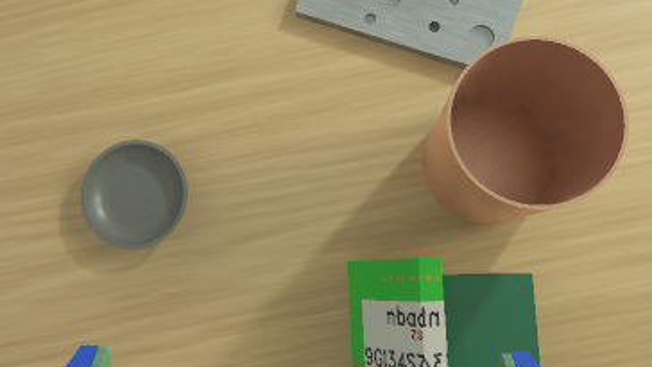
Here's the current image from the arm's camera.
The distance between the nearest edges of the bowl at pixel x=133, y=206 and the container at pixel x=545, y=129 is 0.17 metres.
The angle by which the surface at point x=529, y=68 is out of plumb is 0°.
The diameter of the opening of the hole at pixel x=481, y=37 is 0.02 metres.
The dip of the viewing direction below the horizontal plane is 83°.
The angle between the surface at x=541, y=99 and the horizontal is 90°.
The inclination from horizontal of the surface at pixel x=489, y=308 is 0°.
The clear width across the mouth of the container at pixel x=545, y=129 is 0.08 metres.
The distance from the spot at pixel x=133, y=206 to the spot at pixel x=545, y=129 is 0.29 metres.
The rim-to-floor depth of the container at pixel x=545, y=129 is 0.14 metres.
